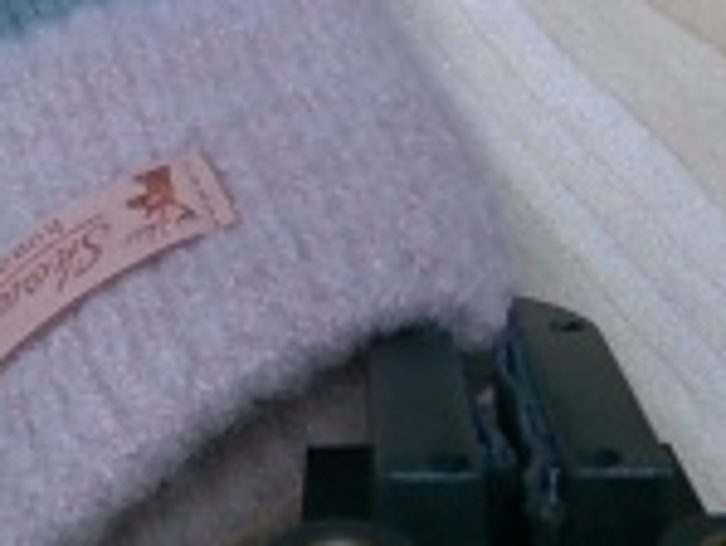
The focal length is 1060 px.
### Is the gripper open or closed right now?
The jaws are nearly closed, with only a narrow gap between them.

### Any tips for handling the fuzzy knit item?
Grip it gently by a fold and lift slowly so the jaws don't snag or pull the fibers.

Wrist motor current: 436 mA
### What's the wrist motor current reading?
The wrist motor current is 436 mA.

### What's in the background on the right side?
Pale, cream-white ribbed or creased material

### Are the camera and the spot located at column 90, row 270 more than 0.15 m apart?
no

### What's the z-distance of pixel column 129, row 441 from the camera?
about 0.108 m

### I need the actual distance from the fuzzy pink cuff located at column 90, row 368 to pixel column 129, row 441, not the on-screen one.
about 0.009 m

